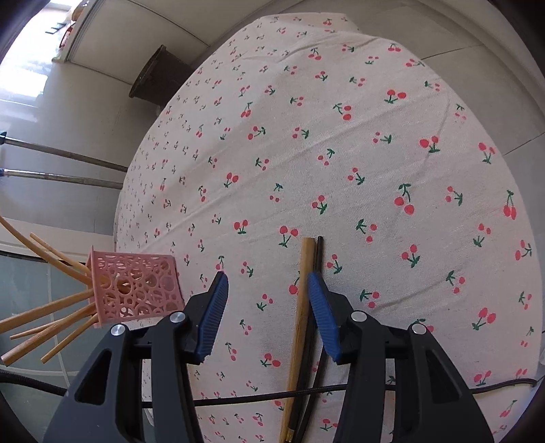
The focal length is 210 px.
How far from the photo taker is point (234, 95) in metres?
0.193

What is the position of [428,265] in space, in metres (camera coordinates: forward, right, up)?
(0.089, 0.088, -0.022)

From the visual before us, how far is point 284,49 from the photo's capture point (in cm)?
16.2

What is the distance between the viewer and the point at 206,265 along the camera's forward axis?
0.190 m

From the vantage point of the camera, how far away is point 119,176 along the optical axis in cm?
60.5

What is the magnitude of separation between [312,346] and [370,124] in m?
0.152

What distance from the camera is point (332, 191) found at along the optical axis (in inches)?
5.09

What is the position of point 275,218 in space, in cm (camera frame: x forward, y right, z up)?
(15.2, 0.5, 0.5)

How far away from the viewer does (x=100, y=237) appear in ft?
1.361

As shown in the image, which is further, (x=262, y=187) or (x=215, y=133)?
(x=215, y=133)

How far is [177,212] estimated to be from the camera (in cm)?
23.1

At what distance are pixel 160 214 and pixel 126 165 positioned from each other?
59.7 centimetres

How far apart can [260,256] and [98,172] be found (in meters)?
0.727

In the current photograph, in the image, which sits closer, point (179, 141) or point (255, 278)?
point (255, 278)

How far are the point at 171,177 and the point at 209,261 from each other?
12.7 cm

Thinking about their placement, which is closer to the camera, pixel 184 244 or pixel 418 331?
pixel 418 331

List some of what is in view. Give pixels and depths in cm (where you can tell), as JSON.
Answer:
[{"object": "wooden chopstick", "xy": [300, 323], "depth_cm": 12.4}, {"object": "cherry-print cloth", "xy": [340, 153], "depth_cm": 12.8}, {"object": "black cable", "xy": [255, 397]}, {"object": "black chopstick", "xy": [320, 255], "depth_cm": 12.9}]

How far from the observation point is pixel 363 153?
0.391 feet
